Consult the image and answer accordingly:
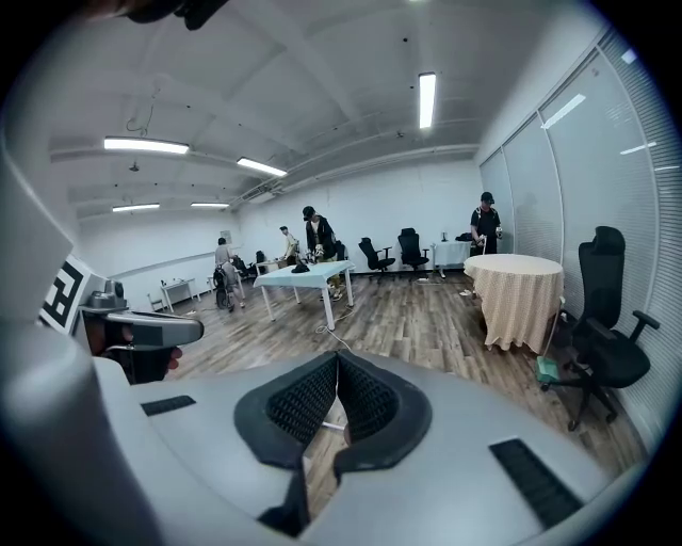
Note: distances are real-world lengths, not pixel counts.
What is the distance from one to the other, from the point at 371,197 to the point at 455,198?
213.5 cm

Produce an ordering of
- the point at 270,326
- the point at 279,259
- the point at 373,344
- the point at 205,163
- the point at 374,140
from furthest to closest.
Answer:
the point at 279,259 > the point at 374,140 > the point at 205,163 > the point at 270,326 > the point at 373,344

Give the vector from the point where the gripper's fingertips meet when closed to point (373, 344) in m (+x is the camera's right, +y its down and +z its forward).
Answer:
(0.380, 0.744, 1.509)

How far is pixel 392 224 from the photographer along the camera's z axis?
398.7 cm

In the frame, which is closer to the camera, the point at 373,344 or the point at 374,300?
the point at 373,344

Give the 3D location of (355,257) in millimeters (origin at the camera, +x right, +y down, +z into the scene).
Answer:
(481, -387, 4625)

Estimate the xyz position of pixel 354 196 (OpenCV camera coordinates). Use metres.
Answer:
(0.432, -2.068, 4.231)

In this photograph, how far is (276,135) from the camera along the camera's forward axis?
2.838 m

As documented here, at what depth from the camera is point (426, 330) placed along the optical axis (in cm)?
168.0

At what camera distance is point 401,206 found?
3.796 metres

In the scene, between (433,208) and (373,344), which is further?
(433,208)

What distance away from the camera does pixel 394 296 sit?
2.785 meters

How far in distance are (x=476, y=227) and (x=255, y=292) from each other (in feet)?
18.061

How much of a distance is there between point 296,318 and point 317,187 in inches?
155.76

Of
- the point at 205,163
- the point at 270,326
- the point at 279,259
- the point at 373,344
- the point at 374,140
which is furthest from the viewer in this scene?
the point at 279,259

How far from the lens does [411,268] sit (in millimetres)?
4027

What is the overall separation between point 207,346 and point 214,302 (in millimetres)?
2697

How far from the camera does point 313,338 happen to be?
6.192 ft

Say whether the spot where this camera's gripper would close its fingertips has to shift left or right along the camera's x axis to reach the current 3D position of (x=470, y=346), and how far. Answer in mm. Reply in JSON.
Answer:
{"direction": "right", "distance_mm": 1302}

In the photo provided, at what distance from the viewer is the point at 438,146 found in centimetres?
259.7

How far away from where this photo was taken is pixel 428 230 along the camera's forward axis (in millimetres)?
3631

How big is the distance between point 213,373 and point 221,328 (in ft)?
4.125

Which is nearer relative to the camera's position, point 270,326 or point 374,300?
point 270,326

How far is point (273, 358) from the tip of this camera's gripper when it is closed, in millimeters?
1845

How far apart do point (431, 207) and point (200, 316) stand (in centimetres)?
604.4

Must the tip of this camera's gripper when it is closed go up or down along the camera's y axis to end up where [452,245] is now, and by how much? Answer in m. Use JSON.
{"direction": "up", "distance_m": 0.592}

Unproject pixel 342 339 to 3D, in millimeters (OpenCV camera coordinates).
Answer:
(44, 807, 1795)
